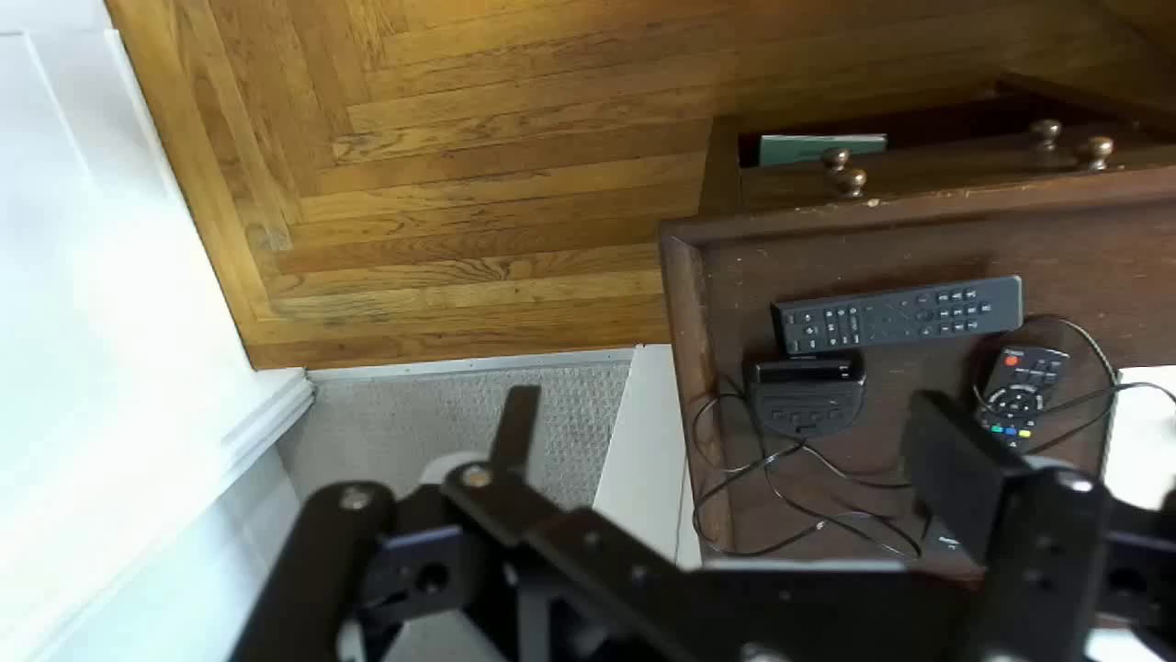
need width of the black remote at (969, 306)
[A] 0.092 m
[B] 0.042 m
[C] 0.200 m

B

